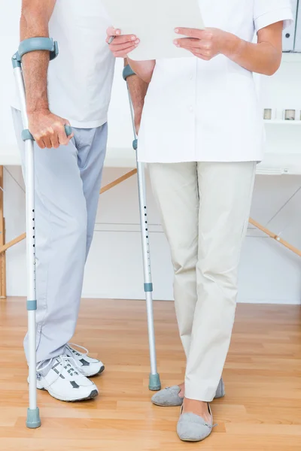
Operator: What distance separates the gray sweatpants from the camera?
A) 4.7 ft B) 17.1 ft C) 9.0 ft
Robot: C
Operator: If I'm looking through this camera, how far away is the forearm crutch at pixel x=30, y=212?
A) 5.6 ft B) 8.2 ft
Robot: B
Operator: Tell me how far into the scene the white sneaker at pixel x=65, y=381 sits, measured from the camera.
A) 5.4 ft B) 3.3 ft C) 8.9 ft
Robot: C
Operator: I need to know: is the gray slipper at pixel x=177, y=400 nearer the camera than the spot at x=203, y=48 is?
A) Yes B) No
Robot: B
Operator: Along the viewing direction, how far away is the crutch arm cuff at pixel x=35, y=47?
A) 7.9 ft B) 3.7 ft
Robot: A
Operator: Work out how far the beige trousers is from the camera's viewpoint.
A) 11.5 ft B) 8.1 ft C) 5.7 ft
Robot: B
